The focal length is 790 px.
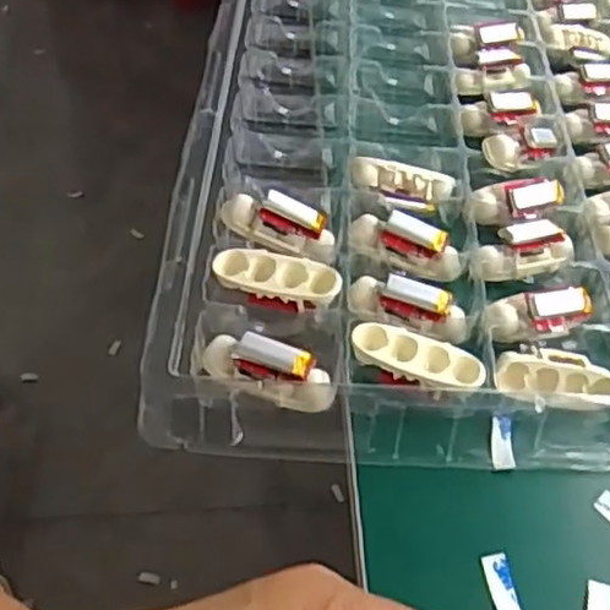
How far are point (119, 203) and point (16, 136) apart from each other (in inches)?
11.42

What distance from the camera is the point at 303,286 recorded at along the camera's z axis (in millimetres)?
400

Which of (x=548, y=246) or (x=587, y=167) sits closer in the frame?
(x=548, y=246)

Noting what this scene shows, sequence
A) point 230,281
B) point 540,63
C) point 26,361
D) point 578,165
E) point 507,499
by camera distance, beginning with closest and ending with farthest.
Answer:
point 507,499 → point 230,281 → point 578,165 → point 540,63 → point 26,361

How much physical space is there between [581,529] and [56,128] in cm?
148.3

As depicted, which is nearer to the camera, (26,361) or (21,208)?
(26,361)

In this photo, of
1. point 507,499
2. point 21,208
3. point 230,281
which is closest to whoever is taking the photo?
point 507,499

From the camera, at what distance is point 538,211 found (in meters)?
0.451

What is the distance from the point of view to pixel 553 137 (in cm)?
47.8

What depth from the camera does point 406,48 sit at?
58.1 centimetres

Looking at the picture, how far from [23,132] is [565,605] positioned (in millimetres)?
1499

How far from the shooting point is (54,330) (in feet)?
4.265

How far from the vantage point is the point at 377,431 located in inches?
14.87

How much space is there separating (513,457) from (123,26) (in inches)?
70.43

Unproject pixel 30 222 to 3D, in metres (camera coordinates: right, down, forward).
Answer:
(-0.475, -0.149, 1.448)

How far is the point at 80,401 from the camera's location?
3.941 ft

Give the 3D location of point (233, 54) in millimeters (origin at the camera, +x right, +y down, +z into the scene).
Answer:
(-46, -166, 520)

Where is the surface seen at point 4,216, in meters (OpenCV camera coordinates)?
(-0.519, -0.160, 1.451)

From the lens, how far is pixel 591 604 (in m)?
0.333

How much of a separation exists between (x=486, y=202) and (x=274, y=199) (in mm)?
124

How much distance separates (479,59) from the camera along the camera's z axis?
541 mm

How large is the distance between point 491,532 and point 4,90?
63.55 inches
